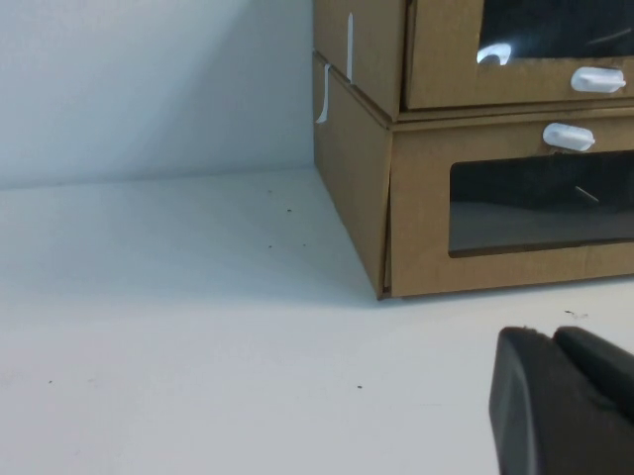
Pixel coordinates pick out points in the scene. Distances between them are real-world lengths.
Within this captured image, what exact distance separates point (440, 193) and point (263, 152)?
0.34m

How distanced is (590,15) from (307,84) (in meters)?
0.36

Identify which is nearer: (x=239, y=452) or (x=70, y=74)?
(x=239, y=452)

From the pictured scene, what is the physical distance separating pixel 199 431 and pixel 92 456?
0.06m

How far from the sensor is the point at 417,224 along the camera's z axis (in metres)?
0.44

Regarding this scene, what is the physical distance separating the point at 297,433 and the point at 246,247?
236 mm

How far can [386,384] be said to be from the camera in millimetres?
377

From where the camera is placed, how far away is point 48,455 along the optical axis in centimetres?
33.4

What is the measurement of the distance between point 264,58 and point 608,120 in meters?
0.38

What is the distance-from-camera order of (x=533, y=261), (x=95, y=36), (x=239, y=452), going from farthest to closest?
(x=95, y=36) > (x=533, y=261) > (x=239, y=452)

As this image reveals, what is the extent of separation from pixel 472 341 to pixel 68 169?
1.642 feet

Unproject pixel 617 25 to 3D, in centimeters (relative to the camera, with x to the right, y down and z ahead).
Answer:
(20.0, -14.4, 39.9)

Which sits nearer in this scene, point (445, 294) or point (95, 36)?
point (445, 294)

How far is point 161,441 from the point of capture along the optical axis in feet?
1.12

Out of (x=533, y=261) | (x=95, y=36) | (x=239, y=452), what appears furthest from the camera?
(x=95, y=36)

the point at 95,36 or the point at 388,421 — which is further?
the point at 95,36

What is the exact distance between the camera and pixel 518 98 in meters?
0.40

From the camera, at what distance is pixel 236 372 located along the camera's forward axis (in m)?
0.39

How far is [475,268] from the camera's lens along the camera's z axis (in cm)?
46.2

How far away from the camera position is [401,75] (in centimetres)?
39.4

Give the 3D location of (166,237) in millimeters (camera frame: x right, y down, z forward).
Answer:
(-138, -5, 572)

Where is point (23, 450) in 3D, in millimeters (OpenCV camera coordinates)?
(-161, 116, 338)

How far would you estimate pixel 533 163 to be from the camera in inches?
17.92
